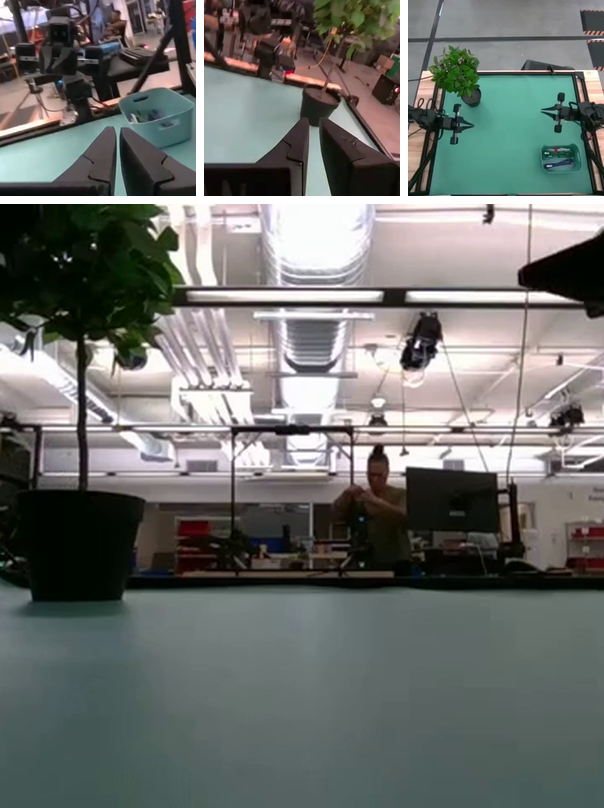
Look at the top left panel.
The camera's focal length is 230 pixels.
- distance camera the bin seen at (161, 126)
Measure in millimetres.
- About 523 millimeters
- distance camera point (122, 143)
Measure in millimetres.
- About 91 millimeters
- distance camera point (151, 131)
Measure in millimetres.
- About 523 millimeters
